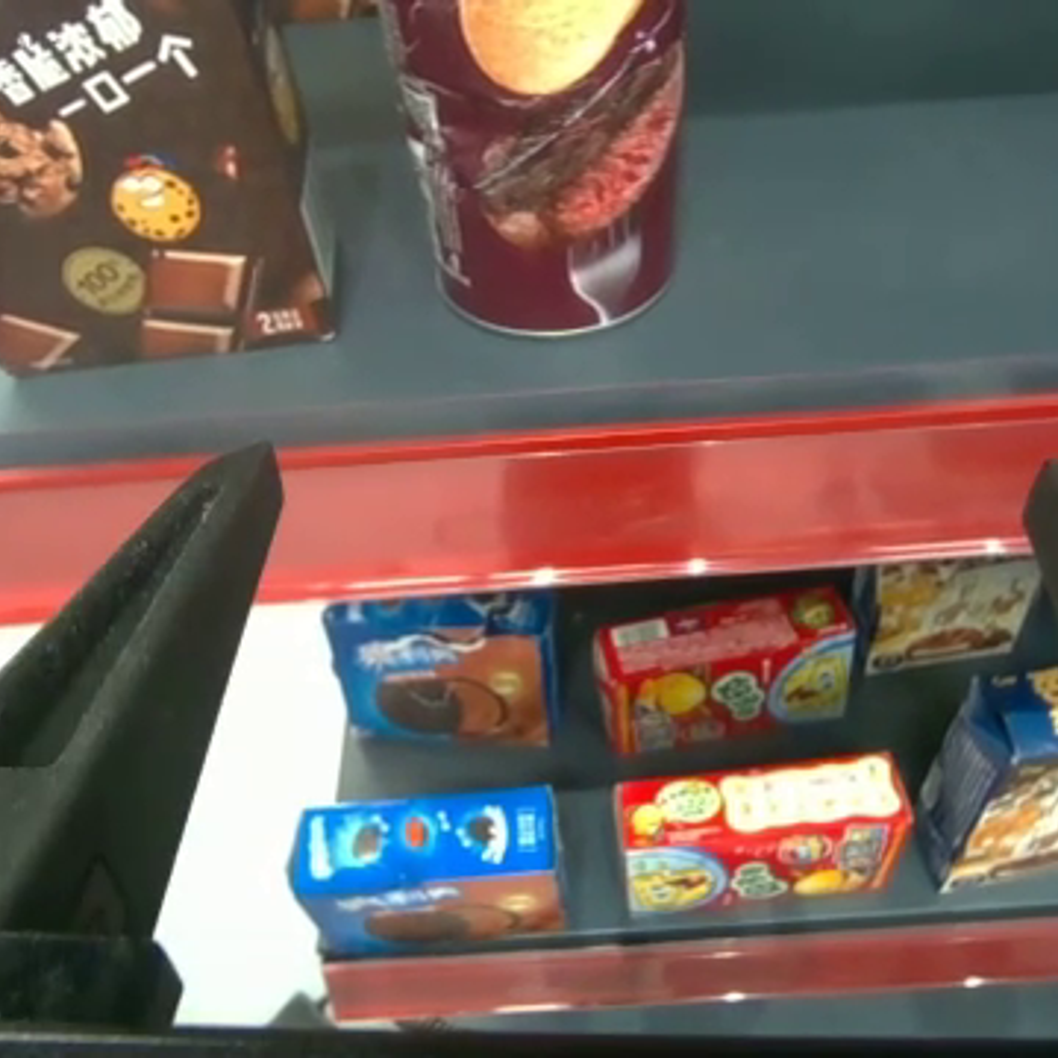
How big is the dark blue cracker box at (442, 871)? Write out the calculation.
Physical size ≈ 13.6 cm
Edge pixels: (292, 886), (555, 861)
Apparent size = √((555 − 292)² + (886 − 861)²) = 264 px
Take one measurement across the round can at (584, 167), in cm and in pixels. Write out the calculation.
Physical size ≈ 6.2 cm
Edge pixels: (418, 167), (677, 167)
Apparent size = 677 − 418 = 259 px
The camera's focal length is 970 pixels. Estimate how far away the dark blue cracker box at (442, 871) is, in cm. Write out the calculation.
Depth = focal length × physical size / apparent size = 970 × 13.6 / 264 = 50.0 cm
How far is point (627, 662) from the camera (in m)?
0.582
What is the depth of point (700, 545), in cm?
24.6
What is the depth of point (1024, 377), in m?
0.237
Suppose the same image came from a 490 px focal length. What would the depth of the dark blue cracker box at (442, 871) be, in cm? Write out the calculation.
Depth = focal length × physical size / apparent size = 490 × 13.6 / 264 = 25.2 cm
